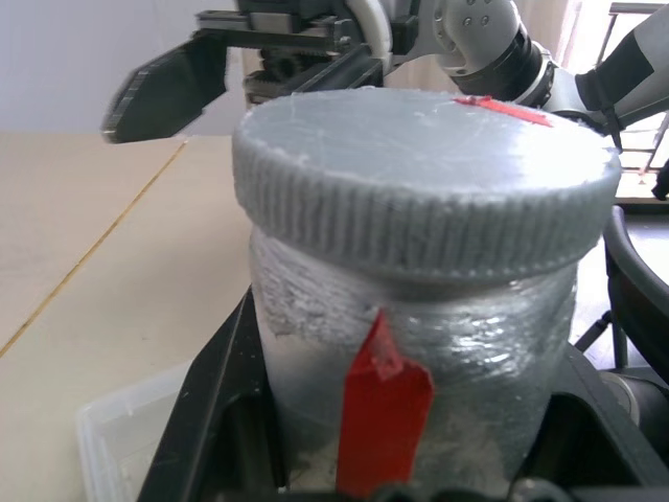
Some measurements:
**Question:** From the camera, how far is the spot at (x=131, y=126)?
**Answer:** 5.1 inches

**Question:** Please determine how far apart the spot at (x=526, y=436) and the spot at (x=19, y=307) are.
**Answer:** 13.8 inches

**Question:** Where along the depth axis is the spot at (x=83, y=328), counting from the camera?
**Answer:** 11.1 inches

**Question:** depth from camera for the spot at (x=302, y=430)
**Answer:** 2.4 inches

**Question:** distance camera the spot at (x=526, y=436)
**Answer:** 2.4 inches

